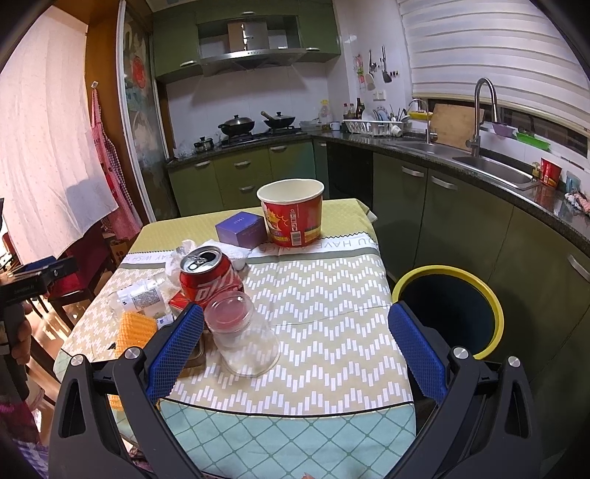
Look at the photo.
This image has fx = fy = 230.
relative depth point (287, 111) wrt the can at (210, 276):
190 centimetres
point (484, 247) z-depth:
58 centimetres
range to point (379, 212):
122 centimetres
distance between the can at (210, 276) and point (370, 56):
219 centimetres
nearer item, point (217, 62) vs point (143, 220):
point (143, 220)
